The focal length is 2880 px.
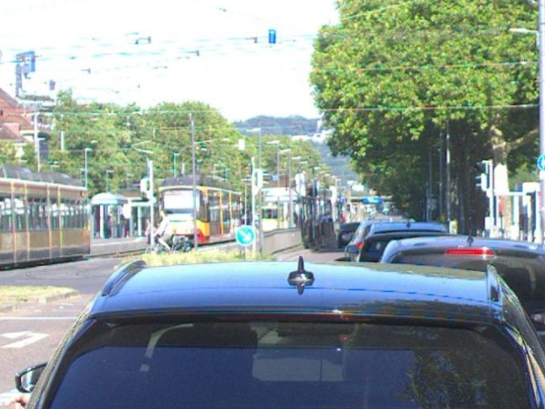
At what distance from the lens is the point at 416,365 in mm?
7034

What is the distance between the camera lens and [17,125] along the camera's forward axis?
164ft

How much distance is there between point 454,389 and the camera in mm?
7072

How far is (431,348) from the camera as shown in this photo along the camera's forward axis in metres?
7.20
